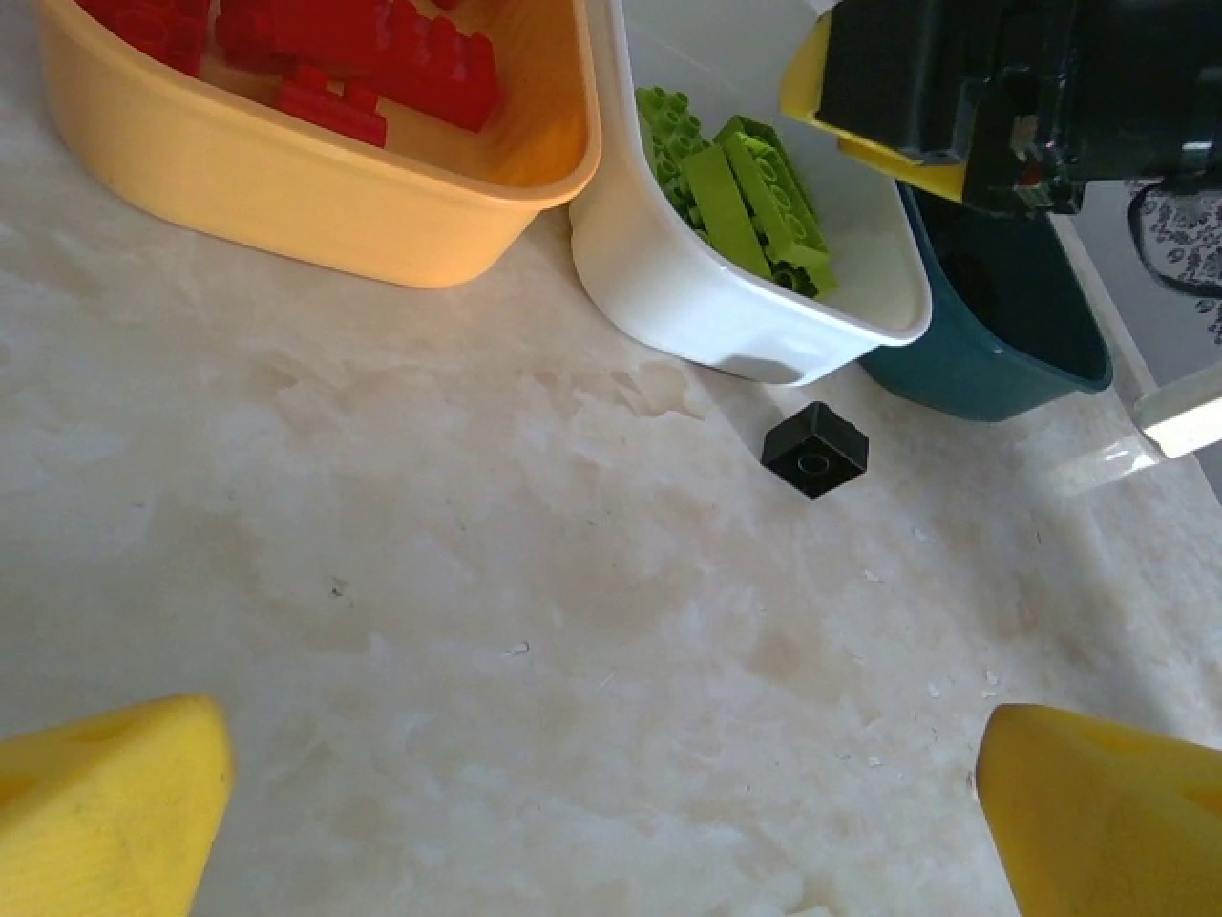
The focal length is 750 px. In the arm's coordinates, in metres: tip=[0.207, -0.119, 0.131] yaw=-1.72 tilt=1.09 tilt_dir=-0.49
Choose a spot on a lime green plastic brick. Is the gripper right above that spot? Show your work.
Lime green plastic brick: at (783, 214)
Going straight down, the gripper lands at: (334, 819)
Gap right in the image ≈ 0.137 m
Gap up in the image ≈ 0.249 m
Image right, in the arm's axes = (cos(yaw), sin(yaw)) = (cos(-1.72), sin(-1.72)) = (-0.149, -0.989)
Image up, in the arm's axes = (-sin(yaw), cos(yaw)) = (0.989, -0.149)
Move = gap right * image right + gap up * image up = 0.137 * (-0.149, -0.989) + 0.249 * (0.989, -0.149) = (0.226, -0.173) m
New position = tip + move = (0.207, -0.119) + (0.226, -0.173) = (0.433, -0.292) m
Distance to move = sqrt(0.226^2 + (-0.173)^2) = 0.285 m
Lined up (within 0.02 m)? 0.285 >= 0.02, so no
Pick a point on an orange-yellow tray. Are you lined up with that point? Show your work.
Orange-yellow tray: at (422, 211)
Going straight down, the gripper lands at: (334, 819)
Gap right in the image ≈ -0.018 m, ignoring height (the point only appears right of the landing spot because of the viewpoint)
Gap up in the image ≈ 0.154 m
Image right, in the arm's axes = (cos(yaw), sin(yaw)) = (cos(-1.72), sin(-1.72)) = (-0.149, -0.989)
Image up, in the arm's axes = (-sin(yaw), cos(yaw)) = (0.989, -0.149)
Move = gap right * image right + gap up * image up = -0.018 * (-0.149, -0.989) + 0.154 * (0.989, -0.149) = (0.155, -0.005) m
New position = tip + move = (0.207, -0.119) + (0.155, -0.005) = (0.362, -0.124) m
Distance to move = sqrt(0.155^2 + (-0.005)^2) = 0.155 m
Lined up (within 0.02 m)? 0.155 >= 0.02, so no
